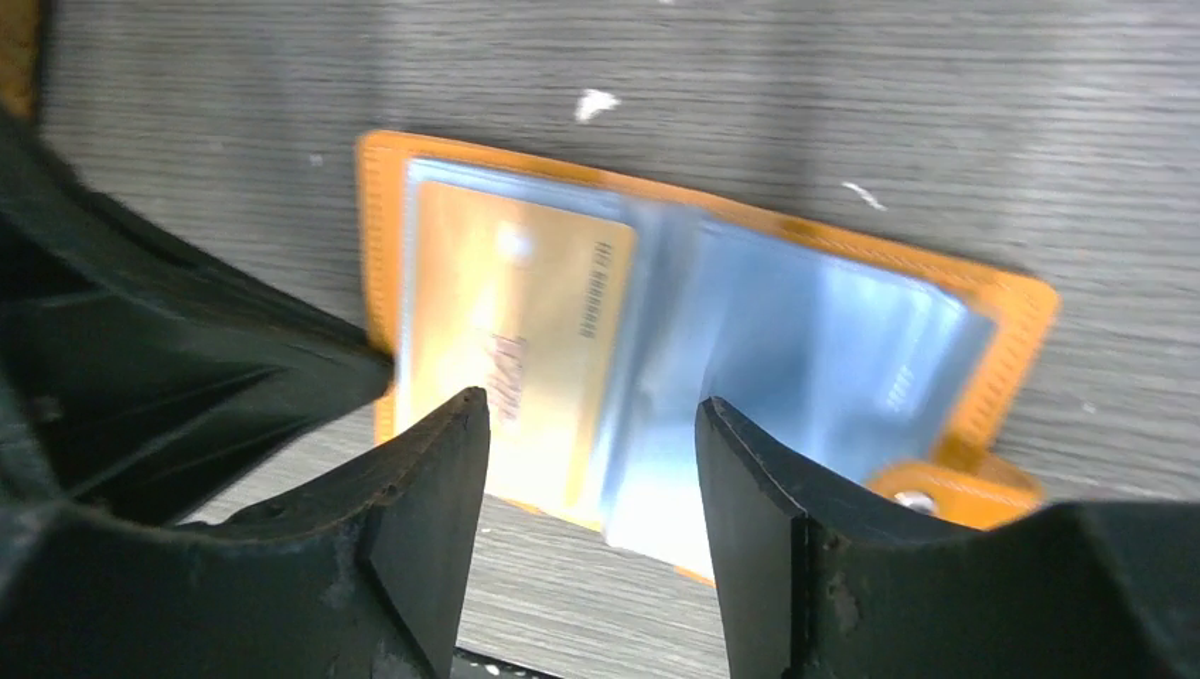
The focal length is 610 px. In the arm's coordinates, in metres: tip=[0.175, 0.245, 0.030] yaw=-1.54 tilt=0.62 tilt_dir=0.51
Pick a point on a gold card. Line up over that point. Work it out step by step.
Gold card: at (522, 262)
Going straight down, the gripper lands at: (605, 392)
Error right in the image ≈ -0.021 m
Error up in the image ≈ 0.034 m
Image right, in the arm's axes = (cos(yaw), sin(yaw)) = (cos(-1.54), sin(-1.54)) = (0.031, -1.000)
Image up, in the arm's axes = (-sin(yaw), cos(yaw)) = (1.000, 0.031)
Move = error right * image right + error up * image up = -0.021 * (0.031, -1.000) + 0.034 * (1.000, 0.031) = (0.033, 0.022) m
Target = tip + move = (0.175, 0.245) + (0.033, 0.022) = (0.208, 0.267) m
Length of the move = sqrt(0.033^2 + 0.022^2) = 0.040 m
Lined up to begin with (within 0.02 m)? 0.040 >= 0.02, so no
